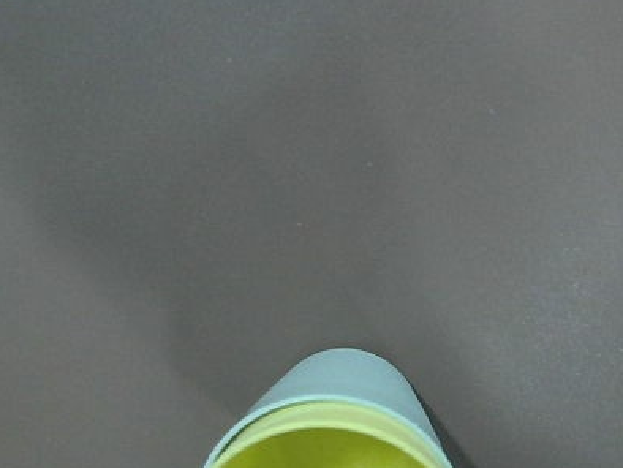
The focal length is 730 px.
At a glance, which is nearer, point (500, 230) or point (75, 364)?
point (500, 230)

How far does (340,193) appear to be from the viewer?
277mm

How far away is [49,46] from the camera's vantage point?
0.920ft

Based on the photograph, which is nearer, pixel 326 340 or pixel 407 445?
pixel 407 445

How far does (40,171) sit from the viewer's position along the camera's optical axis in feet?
0.941

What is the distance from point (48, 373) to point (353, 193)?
0.140m

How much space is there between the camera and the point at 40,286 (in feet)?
0.960

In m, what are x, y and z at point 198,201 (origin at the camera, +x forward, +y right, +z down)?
(0.282, -0.043, -0.012)

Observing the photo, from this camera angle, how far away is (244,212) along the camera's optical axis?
0.281m

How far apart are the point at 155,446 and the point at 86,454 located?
0.028m

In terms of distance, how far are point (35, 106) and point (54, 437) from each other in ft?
0.426

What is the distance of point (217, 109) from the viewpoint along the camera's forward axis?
0.277m

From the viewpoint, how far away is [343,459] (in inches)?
11.01

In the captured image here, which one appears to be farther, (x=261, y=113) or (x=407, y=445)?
(x=261, y=113)

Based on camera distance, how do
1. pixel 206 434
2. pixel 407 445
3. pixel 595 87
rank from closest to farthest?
1. pixel 407 445
2. pixel 595 87
3. pixel 206 434

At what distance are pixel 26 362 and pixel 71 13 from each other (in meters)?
0.136

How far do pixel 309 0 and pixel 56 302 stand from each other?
0.495 ft

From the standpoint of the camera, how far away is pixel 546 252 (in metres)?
0.272

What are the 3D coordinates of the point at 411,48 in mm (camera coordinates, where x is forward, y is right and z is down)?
(267, 37, -69)

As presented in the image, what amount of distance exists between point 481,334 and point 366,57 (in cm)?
11.4

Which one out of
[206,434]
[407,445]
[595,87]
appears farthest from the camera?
[206,434]

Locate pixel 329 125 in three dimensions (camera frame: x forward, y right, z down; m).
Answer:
(0.274, 0.007, -0.041)

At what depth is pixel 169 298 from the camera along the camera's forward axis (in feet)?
0.945
